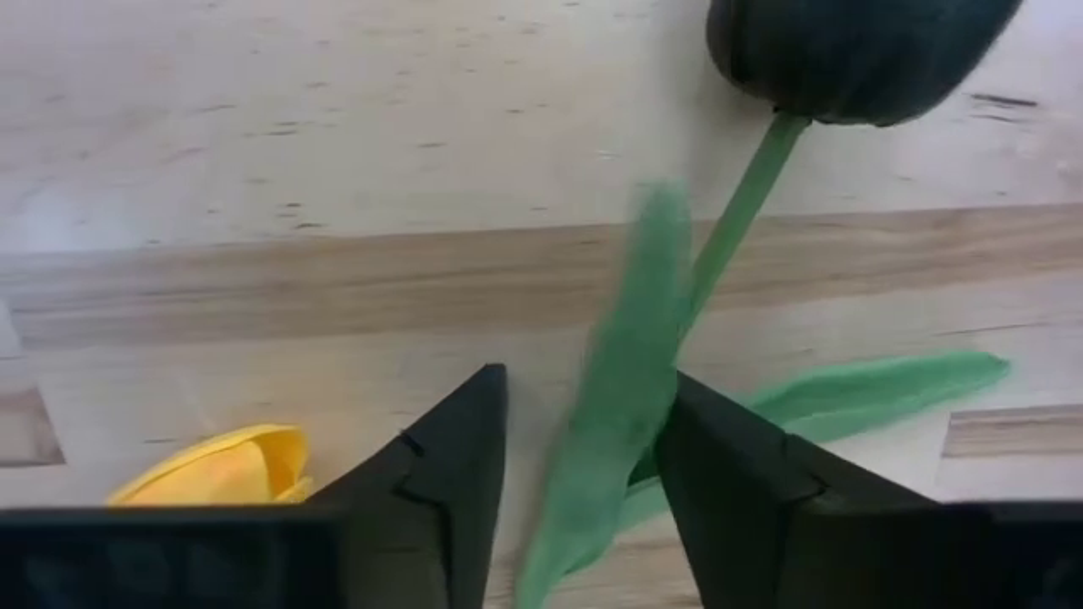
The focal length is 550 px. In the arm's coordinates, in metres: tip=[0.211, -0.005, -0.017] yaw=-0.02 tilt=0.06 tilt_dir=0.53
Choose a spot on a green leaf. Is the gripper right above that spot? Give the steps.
Green leaf: pixel (626, 373)
Where the gripper would land: (591, 393)
Offset right in the picture ~ 0.006 m
Offset up in the picture ~ 0.007 m
Picture right, in the arm's axes = (cos(yaw), sin(yaw)) = (cos(-0.02), sin(-0.02)) = (1.000, -0.020)
Picture up, in the arm's axes = (-sin(yaw), cos(yaw)) = (0.020, 1.000)
Move = offset right * picture right + offset up * picture up = 0.006 * (1.000, -0.020) + 0.007 * (0.020, 1.000) = (0.006, 0.007) m
Target = tip + move = (0.211, -0.005) + (0.006, 0.007) = (0.217, 0.002) m
Distance to move = sqrt(0.006**2 + 0.007**2) = 0.009 m
Lined up (within 0.02 m)? 0.009 < 0.02, so yes
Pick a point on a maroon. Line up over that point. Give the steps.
Maroon: pixel (863, 53)
Where the gripper would land: (591, 393)
Offset right in the picture ~ 0.029 m
Offset up in the picture ~ 0.060 m
Picture right, in the arm's axes = (cos(yaw), sin(yaw)) = (cos(-0.02), sin(-0.02)) = (1.000, -0.020)
Picture up, in the arm's axes = (-sin(yaw), cos(yaw)) = (0.020, 1.000)
Move = offset right * picture right + offset up * picture up = 0.029 * (1.000, -0.020) + 0.060 * (0.020, 1.000) = (0.030, 0.059) m
Target = tip + move = (0.211, -0.005) + (0.030, 0.059) = (0.241, 0.054) m
Distance to move = sqrt(0.030**2 + 0.059**2) = 0.066 m
Lined up to begin with (within 0.02 m)? 0.066 >= 0.02, so no
